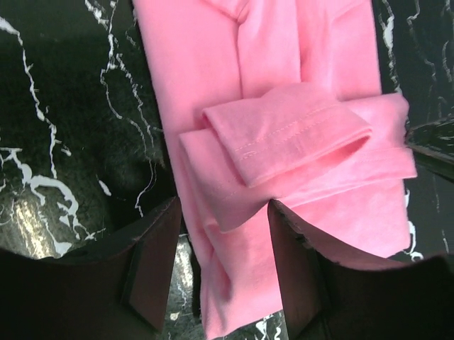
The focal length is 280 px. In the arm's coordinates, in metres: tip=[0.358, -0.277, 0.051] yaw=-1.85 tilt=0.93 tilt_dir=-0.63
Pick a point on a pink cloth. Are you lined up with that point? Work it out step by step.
Pink cloth: pixel (284, 134)
Spot straight below the gripper: (224, 208)
Error right in the picture ≈ 0.027 m
Error up in the picture ≈ 0.040 m
Picture right, in the arm's axes = (cos(yaw), sin(yaw)) = (cos(-1.85), sin(-1.85)) = (-0.276, -0.961)
Picture up, in the arm's axes = (-sin(yaw), cos(yaw)) = (0.961, -0.276)
Move = error right · picture right + error up · picture up = 0.027 · (-0.276, -0.961) + 0.040 · (0.961, -0.276) = (0.031, -0.037) m
Goal = tip + move = (0.358, -0.277) + (0.031, -0.037) = (0.389, -0.314) m
Length of the move = √(0.031² + (-0.037)²) = 0.048 m
Lined up (within 0.02 m)? 0.048 ≥ 0.02, so no
